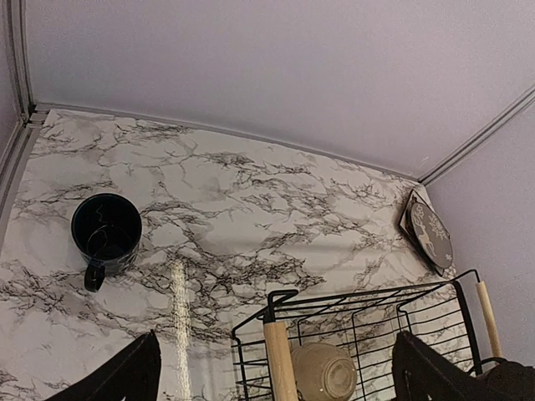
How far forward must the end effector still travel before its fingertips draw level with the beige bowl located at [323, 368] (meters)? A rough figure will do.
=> Around 0.15 m to go.
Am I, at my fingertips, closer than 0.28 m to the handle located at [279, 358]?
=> Yes.
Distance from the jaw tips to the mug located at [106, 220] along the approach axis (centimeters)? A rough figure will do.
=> The mug located at [106, 220] is 23 cm ahead.
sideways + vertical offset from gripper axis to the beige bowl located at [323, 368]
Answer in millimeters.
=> It's 66 mm to the right and 246 mm down.
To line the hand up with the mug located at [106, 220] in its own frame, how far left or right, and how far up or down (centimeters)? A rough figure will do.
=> Aligning the claw with the mug located at [106, 220] in the gripper frame takes 23 cm to the left and 7 cm down.
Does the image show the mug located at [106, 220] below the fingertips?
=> No.
